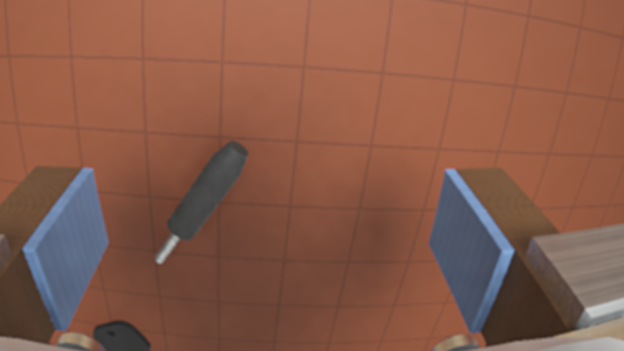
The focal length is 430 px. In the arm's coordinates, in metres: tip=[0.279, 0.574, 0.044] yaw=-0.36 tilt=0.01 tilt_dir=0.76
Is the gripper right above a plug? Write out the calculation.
Plug: at (203, 195)
Spot straight below the gripper: (268, 122)
Gap right in the image ≈ -0.020 m
Gap up in the image ≈ -0.020 m
Image right, in the arm's axes = (cos(yaw), sin(yaw)) = (cos(-0.36), sin(-0.36)) = (0.936, -0.352)
Image up, in the arm's axes = (-sin(yaw), cos(yaw)) = (0.352, 0.936)
Move = gap right * image right + gap up * image up = -0.020 * (0.936, -0.352) + (-0.020) * (0.352, 0.936) = (-0.026, -0.012) m
Target = tip + move = (0.279, 0.574) + (-0.026, -0.012) = (0.253, 0.562) m
Distance to move = sqrt((-0.026)^2 + (-0.012)^2) = 0.029 m
Lined up (within 0.02 m)? 0.029 >= 0.02, so no
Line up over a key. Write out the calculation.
Key: at (122, 339)
Spot straight below the gripper: (268, 122)
Gap right in the image ≈ -0.066 m
Gap up in the image ≈ -0.106 m
Image right, in the arm's axes = (cos(yaw), sin(yaw)) = (cos(-0.36), sin(-0.36)) = (0.936, -0.352)
Image up, in the arm's axes = (-sin(yaw), cos(yaw)) = (0.352, 0.936)
Move = gap right * image right + gap up * image up = -0.066 * (0.936, -0.352) + (-0.106) * (0.352, 0.936) = (-0.099, -0.076) m
Target = tip + move = (0.279, 0.574) + (-0.099, -0.076) = (0.180, 0.498) m
Distance to move = sqrt((-0.099)^2 + (-0.076)^2) = 0.125 m
Lined up to begin with (within 0.02 m)? 0.125 >= 0.02, so no
